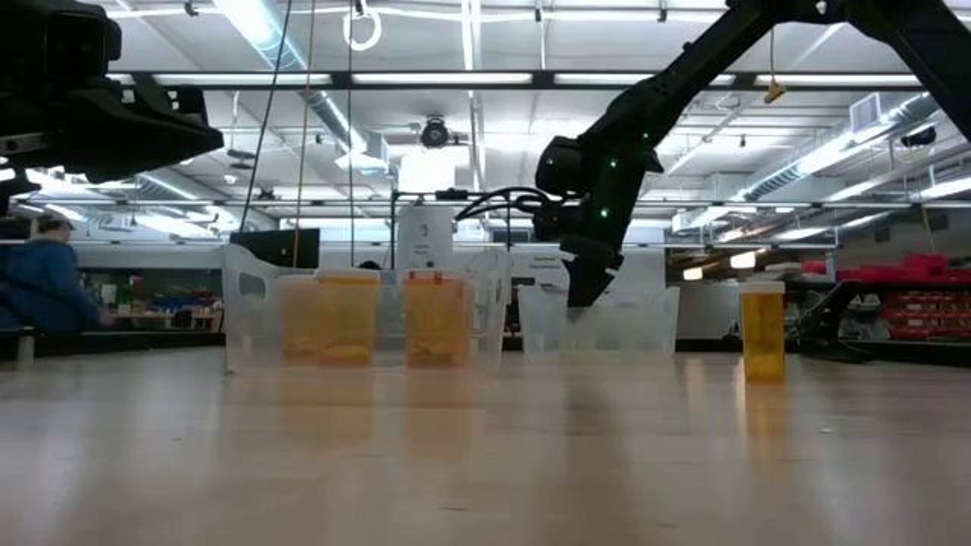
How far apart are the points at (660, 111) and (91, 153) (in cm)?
52.8
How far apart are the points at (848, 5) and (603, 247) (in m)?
0.338
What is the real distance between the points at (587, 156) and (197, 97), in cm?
42.4
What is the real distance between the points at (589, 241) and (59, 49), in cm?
45.2
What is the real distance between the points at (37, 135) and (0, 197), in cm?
4.6
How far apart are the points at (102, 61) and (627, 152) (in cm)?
49.9
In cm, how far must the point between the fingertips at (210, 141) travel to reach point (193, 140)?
1.1
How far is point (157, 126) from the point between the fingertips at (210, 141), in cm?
3.1
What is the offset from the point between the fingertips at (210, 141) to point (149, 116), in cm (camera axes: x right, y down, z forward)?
-5.2, -2.2, 1.4
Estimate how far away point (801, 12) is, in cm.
52.9
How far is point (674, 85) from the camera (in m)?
0.561
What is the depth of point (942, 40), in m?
0.426
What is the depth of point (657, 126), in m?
0.585
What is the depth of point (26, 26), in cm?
31.0
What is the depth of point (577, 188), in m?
0.634
